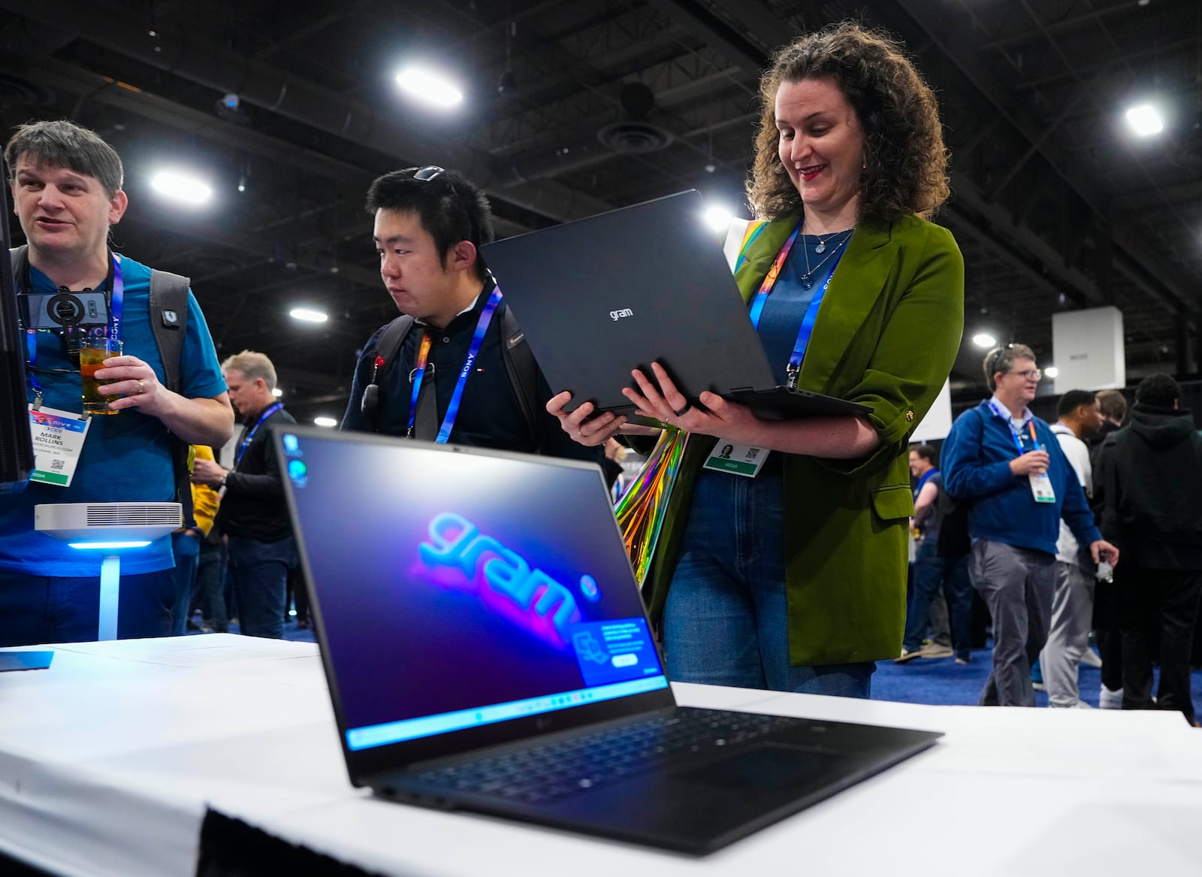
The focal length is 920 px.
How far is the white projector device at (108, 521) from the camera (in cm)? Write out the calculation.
Edges: (34, 523), (181, 520)
Actual span ~ 19.4 cm
Apparent span = sqrt((181 - 34)**2 + (523 - 520)**2) = 147 px
Distance from the camera = focal length * actual span / apparent span = 920 * 19.4 / 147 = 121.4 cm
